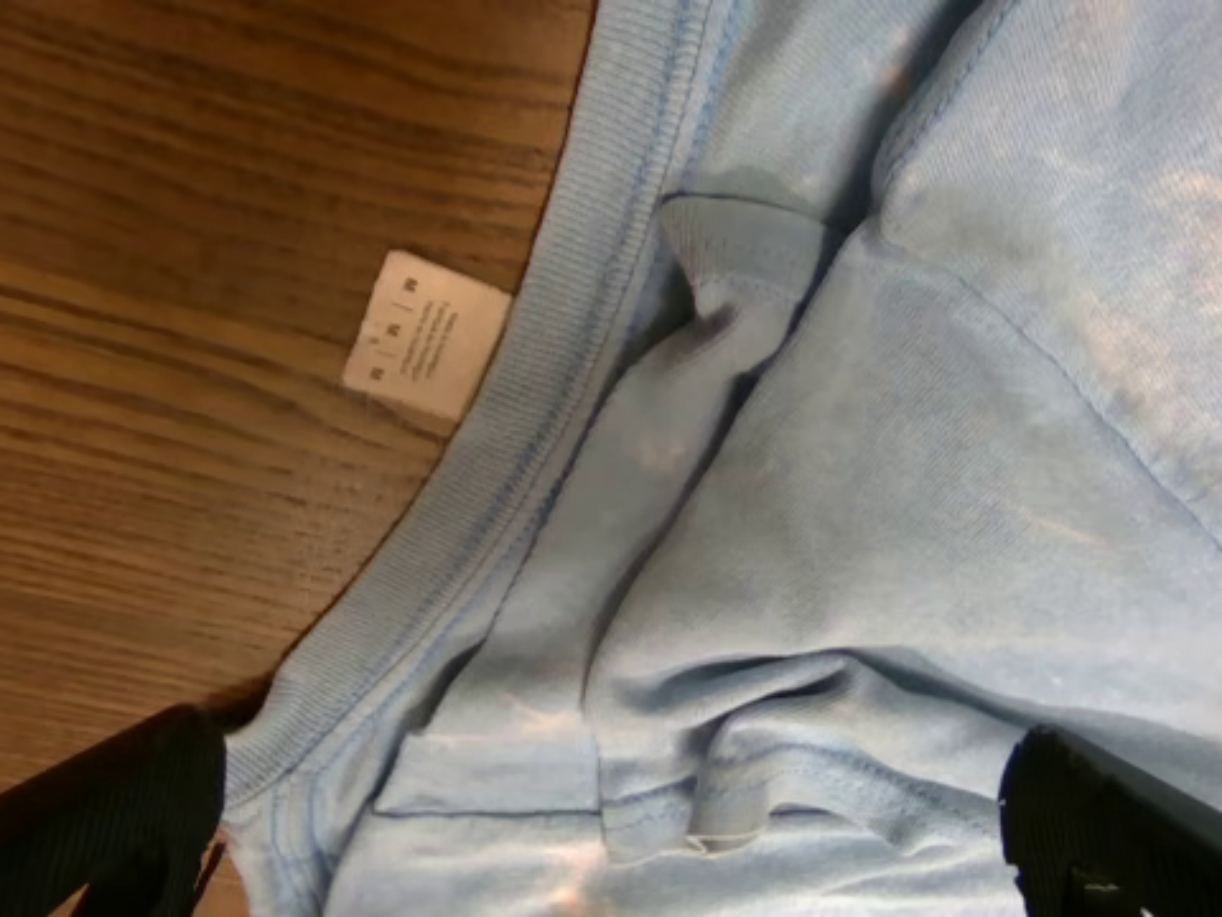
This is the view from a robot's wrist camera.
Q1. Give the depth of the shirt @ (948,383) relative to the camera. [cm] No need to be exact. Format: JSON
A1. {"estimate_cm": 14}

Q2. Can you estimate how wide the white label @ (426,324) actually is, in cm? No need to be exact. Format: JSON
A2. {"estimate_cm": 2}

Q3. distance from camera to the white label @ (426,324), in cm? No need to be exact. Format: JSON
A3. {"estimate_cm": 15}

